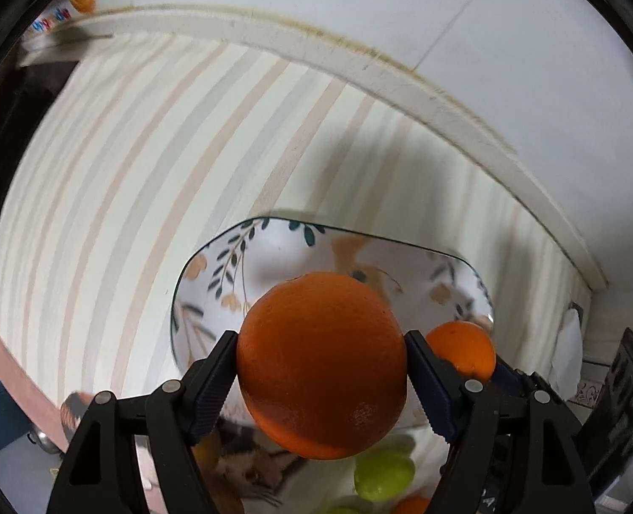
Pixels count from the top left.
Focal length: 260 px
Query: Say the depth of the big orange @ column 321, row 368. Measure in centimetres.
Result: 7.9 centimetres
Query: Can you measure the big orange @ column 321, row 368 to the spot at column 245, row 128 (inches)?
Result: 8.1 inches
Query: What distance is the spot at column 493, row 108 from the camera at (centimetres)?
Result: 17.7 centimetres
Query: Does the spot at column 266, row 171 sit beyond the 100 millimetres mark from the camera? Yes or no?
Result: Yes
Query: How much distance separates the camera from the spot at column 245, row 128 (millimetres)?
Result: 203 millimetres
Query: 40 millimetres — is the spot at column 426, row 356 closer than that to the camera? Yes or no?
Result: No
